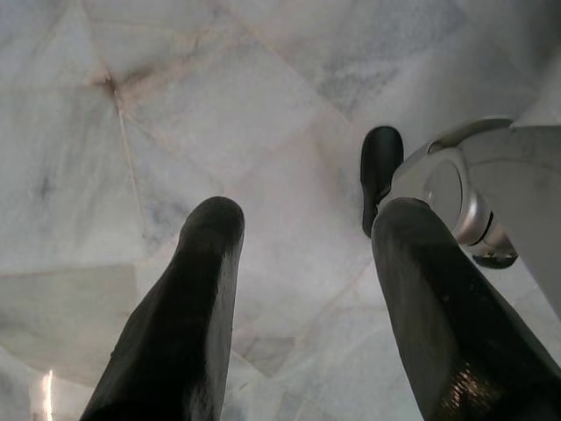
Estimate the camera's range to the spot at pixel column 280, row 24. [inches]
=> About 21.7 inches.
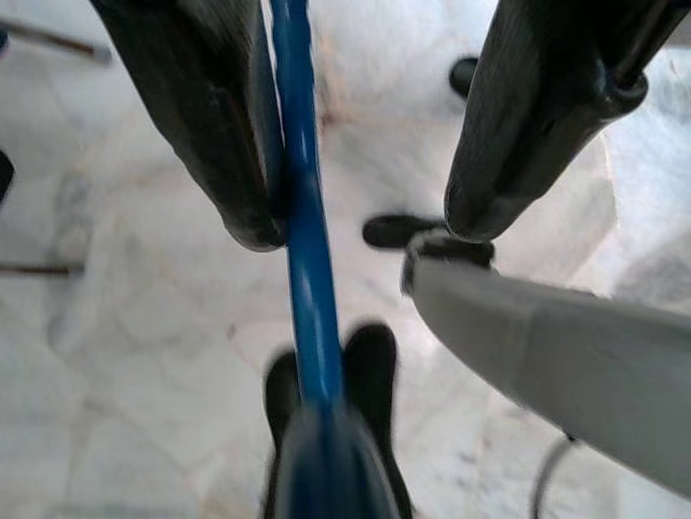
Estimate the camera's range to the spot at pixel column 563, row 362. [inches]
=> About 8.8 inches.
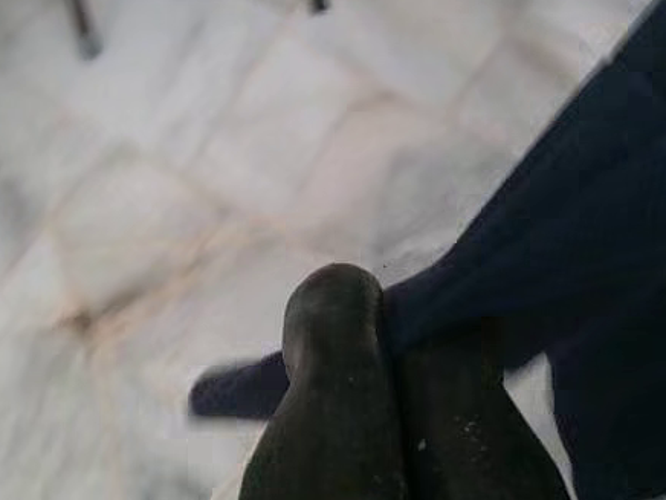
Estimate the camera's range to the spot at pixel column 428, row 153. [inches]
=> About 31.1 inches.
